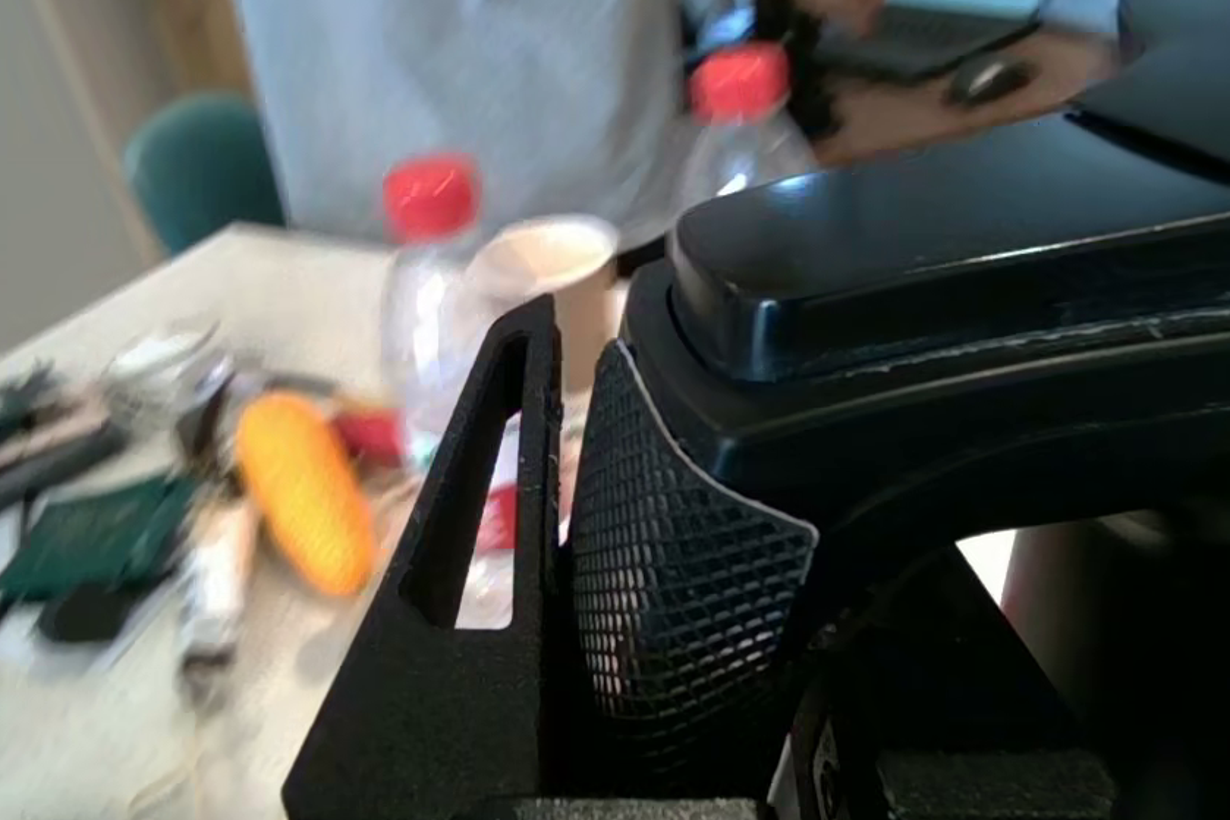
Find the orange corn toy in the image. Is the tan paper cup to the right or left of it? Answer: right
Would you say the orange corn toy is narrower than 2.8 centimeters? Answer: no
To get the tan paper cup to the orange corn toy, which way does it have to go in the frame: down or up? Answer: down
